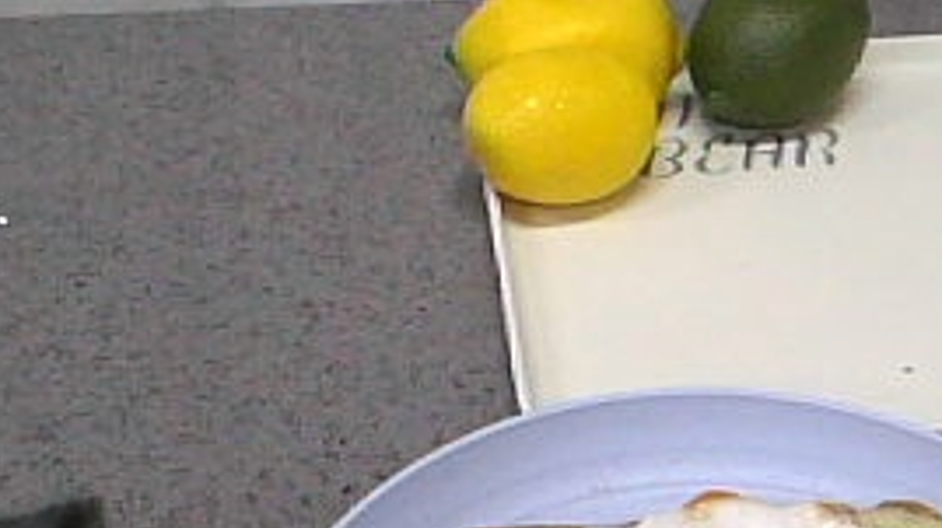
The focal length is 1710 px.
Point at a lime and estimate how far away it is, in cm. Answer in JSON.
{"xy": [782, 26], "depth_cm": 65.3}
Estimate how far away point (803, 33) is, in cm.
65.4
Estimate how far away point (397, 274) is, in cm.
59.7
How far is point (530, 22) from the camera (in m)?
0.645
